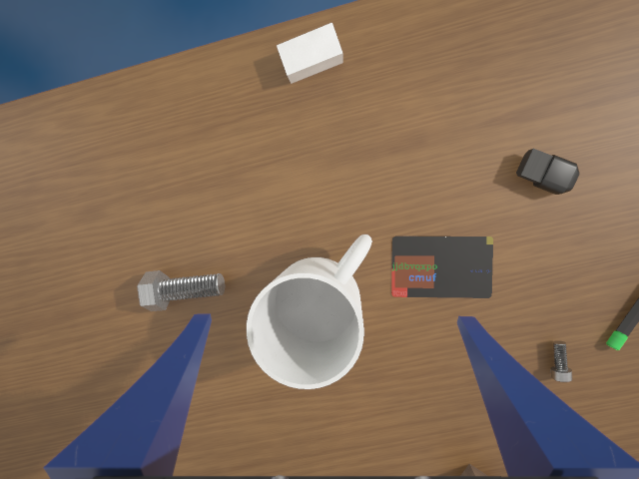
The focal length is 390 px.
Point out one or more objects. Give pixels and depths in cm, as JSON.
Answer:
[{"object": "mug", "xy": [310, 320], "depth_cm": 34.6}, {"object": "block", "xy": [311, 53], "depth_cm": 31.4}, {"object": "card", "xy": [442, 266], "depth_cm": 33.6}, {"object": "bolt", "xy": [166, 289], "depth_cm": 33.3}, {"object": "plug", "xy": [548, 172], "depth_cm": 30.8}]

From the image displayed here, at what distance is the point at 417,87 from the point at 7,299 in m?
0.431

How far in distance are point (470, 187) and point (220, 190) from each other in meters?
0.220

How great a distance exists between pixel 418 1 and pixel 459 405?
0.352 meters

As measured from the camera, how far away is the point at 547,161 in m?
0.309

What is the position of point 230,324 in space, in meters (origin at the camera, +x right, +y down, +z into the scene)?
(-0.083, 0.079, 0.356)

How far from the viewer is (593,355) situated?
332 mm

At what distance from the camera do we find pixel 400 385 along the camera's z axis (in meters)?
0.348

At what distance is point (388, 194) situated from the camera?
1.105ft

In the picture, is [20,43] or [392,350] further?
[20,43]

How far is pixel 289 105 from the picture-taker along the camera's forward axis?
33.8 cm

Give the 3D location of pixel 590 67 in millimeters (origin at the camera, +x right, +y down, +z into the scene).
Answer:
(223, -141, 317)

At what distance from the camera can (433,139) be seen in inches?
13.01

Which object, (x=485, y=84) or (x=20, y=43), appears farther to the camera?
(x=20, y=43)

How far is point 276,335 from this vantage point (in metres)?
0.315

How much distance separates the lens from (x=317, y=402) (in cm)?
35.5

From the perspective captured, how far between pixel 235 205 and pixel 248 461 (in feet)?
0.793
